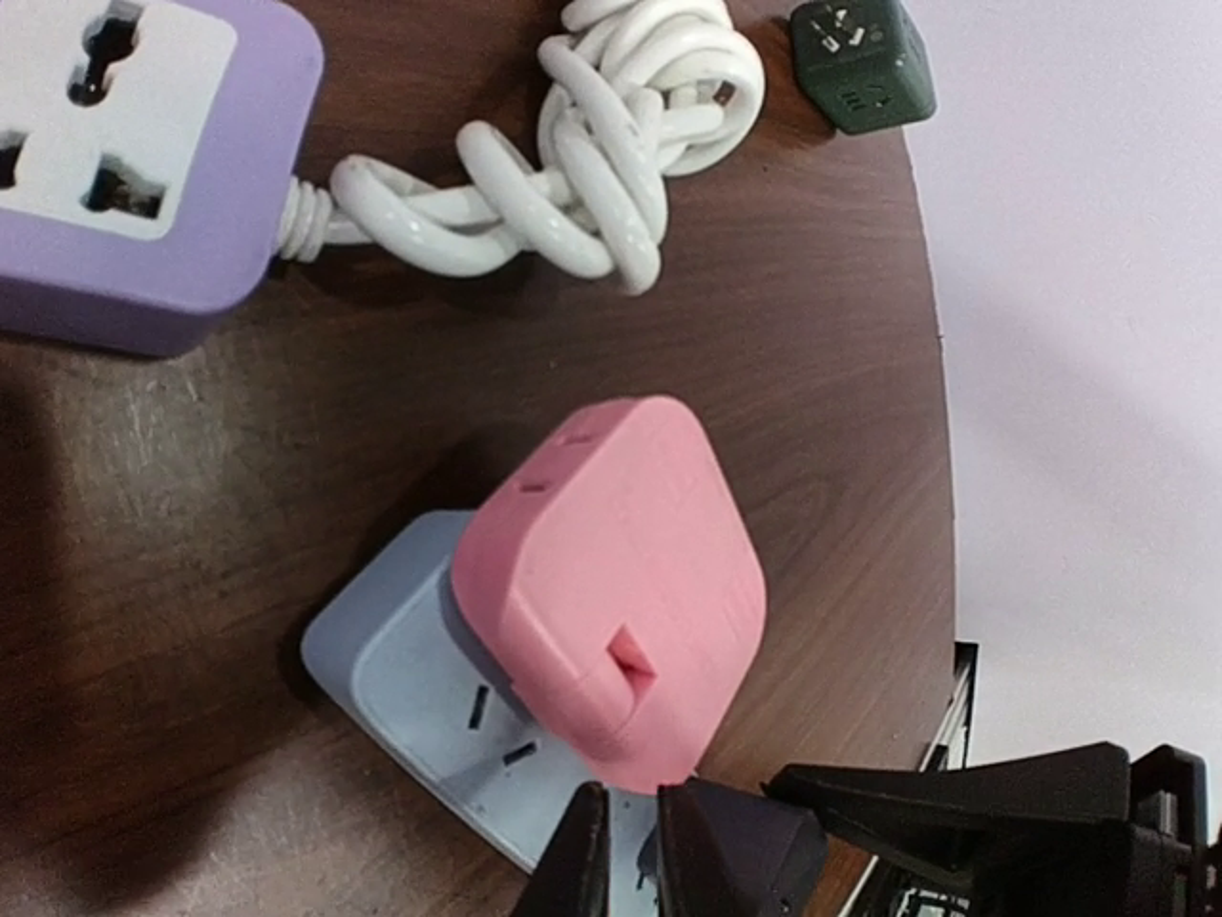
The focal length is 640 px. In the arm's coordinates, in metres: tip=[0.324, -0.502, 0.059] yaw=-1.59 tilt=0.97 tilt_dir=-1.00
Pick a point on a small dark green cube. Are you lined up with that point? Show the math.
Small dark green cube: at (863, 63)
Where the gripper would land if lowered vertically: (535, 771)
Gap right in the image ≈ 0.168 m
Gap up in the image ≈ 0.249 m
Image right, in the arm's axes = (cos(yaw), sin(yaw)) = (cos(-1.59), sin(-1.59)) = (-0.019, -1.000)
Image up, in the arm's axes = (-sin(yaw), cos(yaw)) = (1.000, -0.019)
Move = gap right · image right + gap up · image up = 0.168 · (-0.019, -1.000) + 0.249 · (1.000, -0.019) = (0.246, -0.173) m
Goal = tip + move = (0.324, -0.502) + (0.246, -0.173) = (0.570, -0.675) m
Distance to move = √(0.246² + (-0.173)²) = 0.301 m
Lined up (within 0.02 m)? 0.301 ≥ 0.02, so no
